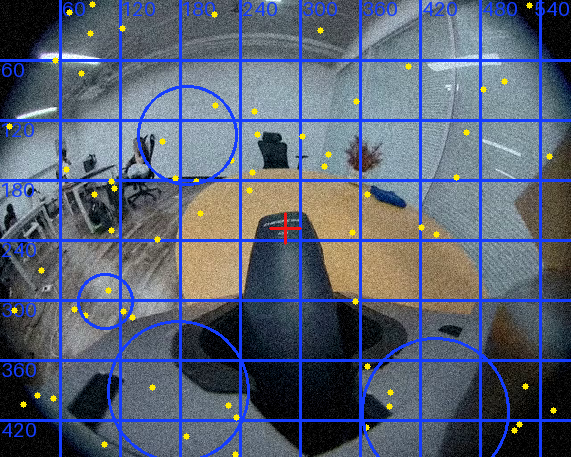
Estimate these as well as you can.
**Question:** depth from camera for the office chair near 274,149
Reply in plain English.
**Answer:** I'd say 197 cm.

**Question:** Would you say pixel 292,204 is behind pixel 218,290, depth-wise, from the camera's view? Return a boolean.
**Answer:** true

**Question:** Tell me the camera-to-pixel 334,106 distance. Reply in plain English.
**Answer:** About 175 cm from the camera.

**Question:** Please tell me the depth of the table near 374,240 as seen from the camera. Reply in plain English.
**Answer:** Roughly 24 cm from the viewpoint.

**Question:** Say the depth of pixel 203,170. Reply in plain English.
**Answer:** 245 cm.

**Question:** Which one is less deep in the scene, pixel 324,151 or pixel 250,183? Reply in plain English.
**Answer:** Going with pixel 250,183.

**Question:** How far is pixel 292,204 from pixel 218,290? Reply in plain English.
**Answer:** 25 cm or so.

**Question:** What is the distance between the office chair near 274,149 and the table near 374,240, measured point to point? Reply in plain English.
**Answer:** Roughly 217 cm.

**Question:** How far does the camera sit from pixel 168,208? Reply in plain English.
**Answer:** About 151 cm from the camera.

